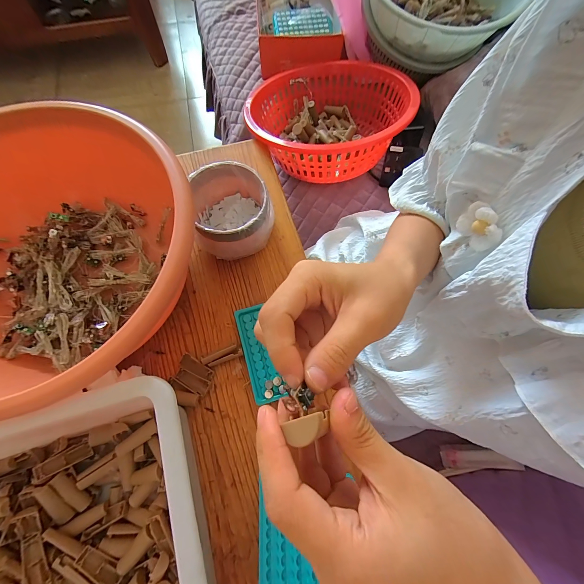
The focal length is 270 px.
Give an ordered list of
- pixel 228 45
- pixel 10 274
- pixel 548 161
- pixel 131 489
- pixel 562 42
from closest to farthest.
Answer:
1. pixel 562 42
2. pixel 548 161
3. pixel 131 489
4. pixel 10 274
5. pixel 228 45

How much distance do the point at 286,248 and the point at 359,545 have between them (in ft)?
1.241

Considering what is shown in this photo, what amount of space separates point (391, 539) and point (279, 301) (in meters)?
0.105

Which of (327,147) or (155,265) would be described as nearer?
(155,265)

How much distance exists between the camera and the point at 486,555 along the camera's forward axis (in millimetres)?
109

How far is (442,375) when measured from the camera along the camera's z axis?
31.9 cm

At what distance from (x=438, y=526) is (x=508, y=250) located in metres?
0.178

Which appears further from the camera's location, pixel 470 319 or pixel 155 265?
pixel 155 265

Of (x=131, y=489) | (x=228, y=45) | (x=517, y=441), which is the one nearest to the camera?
(x=517, y=441)

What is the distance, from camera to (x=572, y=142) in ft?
0.544

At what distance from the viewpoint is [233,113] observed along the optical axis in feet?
2.192

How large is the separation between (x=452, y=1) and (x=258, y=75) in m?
0.427

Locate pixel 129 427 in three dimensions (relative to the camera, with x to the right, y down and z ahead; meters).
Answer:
(-0.190, 0.158, 0.314)

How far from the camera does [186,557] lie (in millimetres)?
215

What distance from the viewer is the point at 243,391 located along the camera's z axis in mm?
370

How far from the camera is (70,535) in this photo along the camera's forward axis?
0.287 meters

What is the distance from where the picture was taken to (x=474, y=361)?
278 mm

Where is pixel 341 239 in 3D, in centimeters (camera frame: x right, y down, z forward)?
(8.9, -9.4, 48.3)

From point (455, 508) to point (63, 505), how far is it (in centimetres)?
39.0

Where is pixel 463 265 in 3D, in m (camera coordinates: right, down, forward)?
(0.159, -0.025, 0.249)

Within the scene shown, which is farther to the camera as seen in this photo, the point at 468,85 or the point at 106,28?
the point at 106,28

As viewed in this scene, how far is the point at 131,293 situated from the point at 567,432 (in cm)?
46.0

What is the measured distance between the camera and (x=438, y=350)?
33.4 cm
